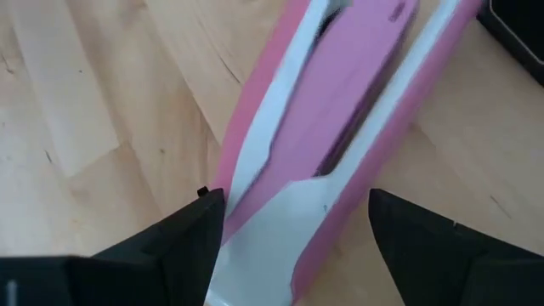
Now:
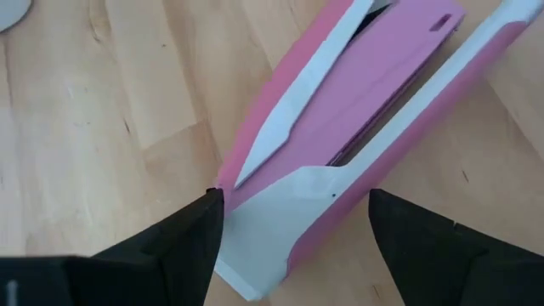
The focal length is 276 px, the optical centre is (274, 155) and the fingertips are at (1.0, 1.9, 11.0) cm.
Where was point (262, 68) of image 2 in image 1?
[177, 84]
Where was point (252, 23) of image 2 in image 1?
[164, 40]
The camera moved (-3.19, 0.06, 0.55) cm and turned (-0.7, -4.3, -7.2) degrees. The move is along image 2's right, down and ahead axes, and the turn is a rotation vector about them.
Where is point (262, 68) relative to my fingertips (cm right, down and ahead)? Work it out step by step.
In image 1: (177, 84)
Lens distortion: small
Corrected for the turn = (177, 84) rotated by (0.7, 4.3, 7.2) degrees = (209, 72)
Shift in x = 209 − 262 = -53 px
Pixels from centre = 209 − 274 = -65 px
Depth = (focal length × move right − pixels from centre × move ahead) ÷ shift = (276 × (-3.19) − (-65) × 0.55) ÷ (-53) = (-880.44 − (-35.75)) ÷ (-53) = -844.69 ÷ (-53) = 15.9 cm
Right of the camera = (x − centre x) × depth ÷ focal length = (262 − 274) × 15.9 ÷ 276 = -0.7 cm
Down from the camera = (y − centre y) × depth ÷ focal length = (68 − 155) × 15.9 ÷ 276 = -5.0 cm
From the fingertips = (right, down, depth) − fingertips = (-0.7, -5.0, 15.9) − (1.0, 1.9, 11.0) = (-1.7, -6.9, 4.9) cm
Between the fingers? no
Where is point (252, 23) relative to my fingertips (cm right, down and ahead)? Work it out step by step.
In image 1: (164, 40)
Lens distortion: small
Corrected for the turn = (164, 40) rotated by (0.7, 4.3, 7.2) degrees = (202, 28)
Shift in x = 202 − 252 = -50 px
Pixels from centre = 202 − 274 = -72 px
Depth = (focal length × move right − pixels from centre × move ahead) ÷ shift = (276 × (-3.19) − (-72) × 0.55) ÷ (-50) = (-880.44 − (-39.6)) ÷ (-50) = -840.84 ÷ (-50) = 16.8 cm
Right of the camera = (x − centre x) × depth ÷ focal length = (252 − 274) × 16.8 ÷ 276 = -1.3 cm
Down from the camera = (y − centre y) × depth ÷ focal length = (23 − 155) × 16.8 ÷ 276 = -8.0 cm
From the fingertips = (right, down, depth) − fingertips = (-1.3, -8.0, 16.8) − (1.0, 1.9, 11.0) = (-2.3, -9.9, 5.8) cm
Between the fingers? no
